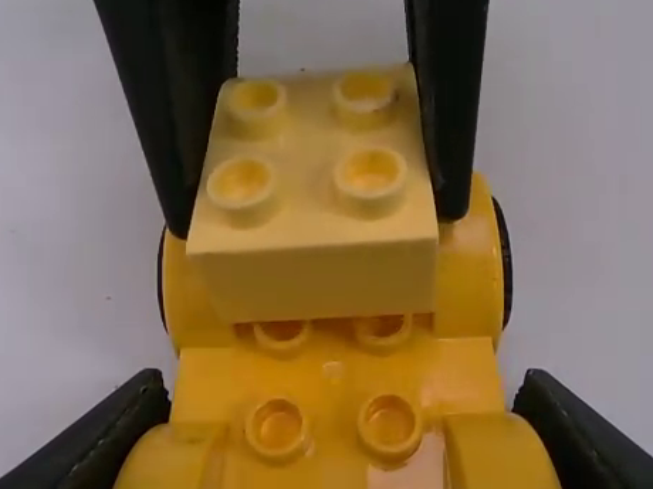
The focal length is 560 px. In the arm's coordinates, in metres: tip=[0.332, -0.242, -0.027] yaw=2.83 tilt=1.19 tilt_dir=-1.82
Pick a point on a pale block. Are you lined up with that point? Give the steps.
Pale block: pixel (314, 271)
Going straight down, the gripper lands at: (337, 403)
Error right in the image ≈ 0.001 m
Error up in the image ≈ 0.007 m
Image right, in the arm's axes = (cos(yaw), sin(yaw)) = (cos(2.83), sin(2.83)) = (-0.952, 0.307)
Image up, in the arm's axes = (-sin(yaw), cos(yaw)) = (-0.307, -0.952)
Move = error right · image right + error up · image up = 0.001 · (-0.952, 0.307) + 0.007 · (-0.307, -0.952) = (-0.003, -0.006) m
Goal = tip + move = (0.332, -0.242) + (-0.003, -0.006) = (0.329, -0.248) m
Length of the move = √((-0.003)² + (-0.006)²) = 0.007 m
Lined up (within 0.02 m)? 0.007 < 0.02, so yes
